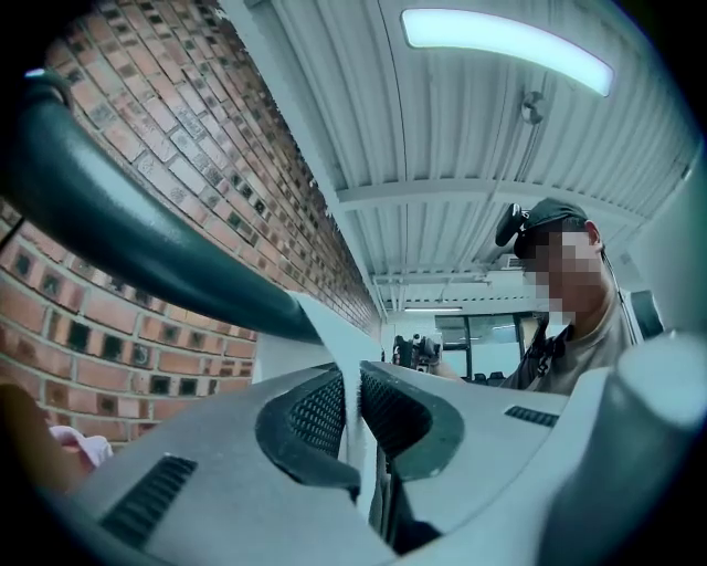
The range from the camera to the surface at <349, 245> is one hundred sixty-two centimetres.
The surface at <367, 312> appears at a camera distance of two hundred forty-three centimetres.
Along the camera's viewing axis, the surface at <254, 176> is fifty centimetres out.
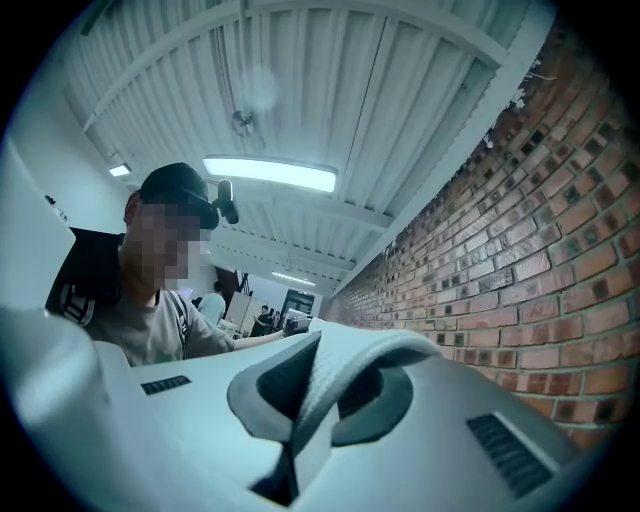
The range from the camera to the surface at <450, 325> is forty-seven centimetres.
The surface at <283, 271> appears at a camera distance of four hundred twenty centimetres.
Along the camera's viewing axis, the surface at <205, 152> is one hundred twenty-nine centimetres out.
